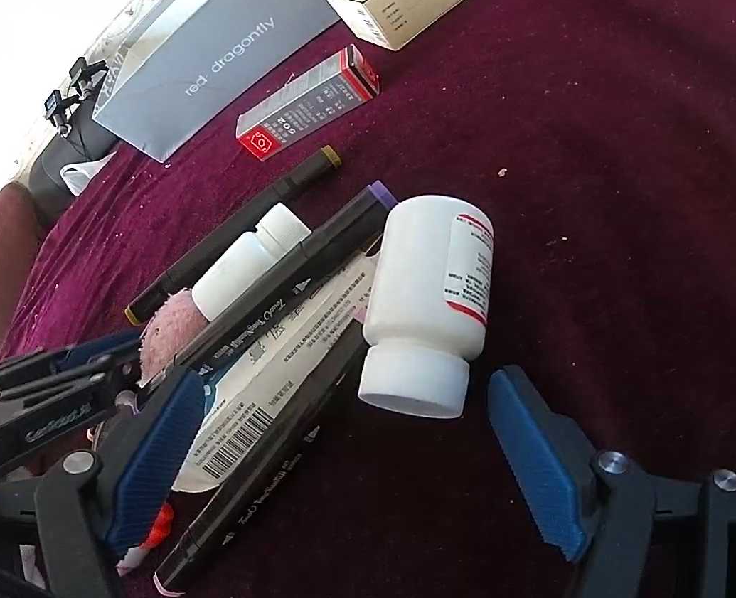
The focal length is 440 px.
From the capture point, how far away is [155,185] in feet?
1.323

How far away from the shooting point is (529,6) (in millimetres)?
201

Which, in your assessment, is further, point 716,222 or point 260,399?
point 260,399

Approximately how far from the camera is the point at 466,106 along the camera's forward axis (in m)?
0.193

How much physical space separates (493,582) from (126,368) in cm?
19.0

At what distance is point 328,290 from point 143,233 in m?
0.275

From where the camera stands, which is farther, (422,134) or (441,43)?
(441,43)

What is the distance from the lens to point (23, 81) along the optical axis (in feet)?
3.981

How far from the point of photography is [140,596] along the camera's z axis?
0.158 meters

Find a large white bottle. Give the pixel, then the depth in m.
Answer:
(424, 305), 0.118 m

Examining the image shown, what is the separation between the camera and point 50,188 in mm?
1369

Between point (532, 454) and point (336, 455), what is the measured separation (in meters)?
0.077

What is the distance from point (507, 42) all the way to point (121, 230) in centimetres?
39.7

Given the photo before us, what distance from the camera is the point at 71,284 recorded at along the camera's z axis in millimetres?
438

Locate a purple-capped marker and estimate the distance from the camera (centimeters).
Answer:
[310,255], 16.1 centimeters

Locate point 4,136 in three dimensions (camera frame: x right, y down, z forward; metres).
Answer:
(-1.598, -0.677, 1.334)

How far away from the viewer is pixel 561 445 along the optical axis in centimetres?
8.0

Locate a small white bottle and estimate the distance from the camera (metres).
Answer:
(244, 269), 0.183 metres

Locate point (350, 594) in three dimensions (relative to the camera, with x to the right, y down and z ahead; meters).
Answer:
(-0.004, 0.094, 0.116)

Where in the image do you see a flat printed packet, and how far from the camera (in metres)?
(281, 369), 0.157 metres

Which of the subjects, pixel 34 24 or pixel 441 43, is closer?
pixel 441 43
